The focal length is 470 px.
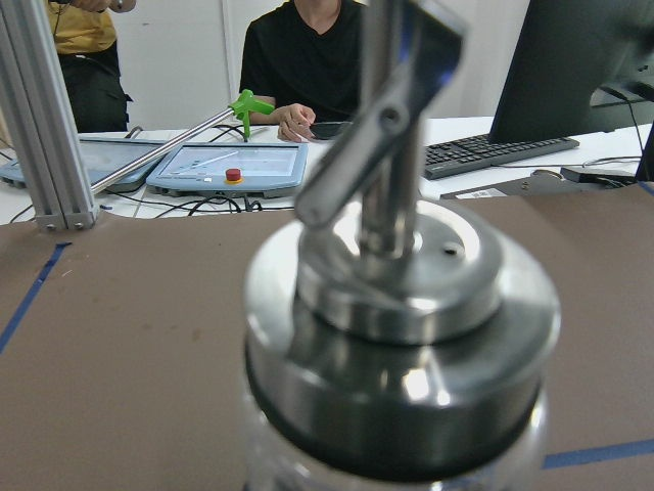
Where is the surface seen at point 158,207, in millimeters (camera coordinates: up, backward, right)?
(68, -870, -312)

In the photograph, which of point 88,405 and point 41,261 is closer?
point 88,405

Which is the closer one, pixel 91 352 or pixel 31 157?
pixel 91 352

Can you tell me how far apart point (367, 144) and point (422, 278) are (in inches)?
1.70

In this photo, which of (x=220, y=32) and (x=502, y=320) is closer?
(x=502, y=320)

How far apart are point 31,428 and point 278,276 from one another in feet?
0.99

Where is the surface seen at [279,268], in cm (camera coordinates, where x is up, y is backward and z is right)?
(-0.9, -16.6, -1.7)

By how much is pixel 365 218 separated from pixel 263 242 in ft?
1.43

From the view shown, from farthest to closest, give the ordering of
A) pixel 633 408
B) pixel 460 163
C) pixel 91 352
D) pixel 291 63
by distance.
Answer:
pixel 291 63, pixel 460 163, pixel 91 352, pixel 633 408

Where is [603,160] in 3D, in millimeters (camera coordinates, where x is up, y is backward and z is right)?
(189, -1062, 619)

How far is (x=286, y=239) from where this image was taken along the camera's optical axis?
17.8 cm

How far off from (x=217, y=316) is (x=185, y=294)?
5.3 cm

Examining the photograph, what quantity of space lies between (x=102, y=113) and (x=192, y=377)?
115.8 cm

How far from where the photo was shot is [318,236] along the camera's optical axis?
0.15 meters

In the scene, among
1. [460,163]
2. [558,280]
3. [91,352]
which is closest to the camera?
[91,352]

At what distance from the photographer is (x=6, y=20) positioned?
462 millimetres

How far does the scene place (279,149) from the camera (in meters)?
1.05

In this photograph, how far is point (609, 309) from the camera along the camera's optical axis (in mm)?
469

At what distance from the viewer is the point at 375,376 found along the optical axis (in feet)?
0.44

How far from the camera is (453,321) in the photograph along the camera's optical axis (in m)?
0.14

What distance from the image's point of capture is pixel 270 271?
0.17 metres

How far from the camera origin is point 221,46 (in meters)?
2.32

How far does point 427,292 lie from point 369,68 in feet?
0.21
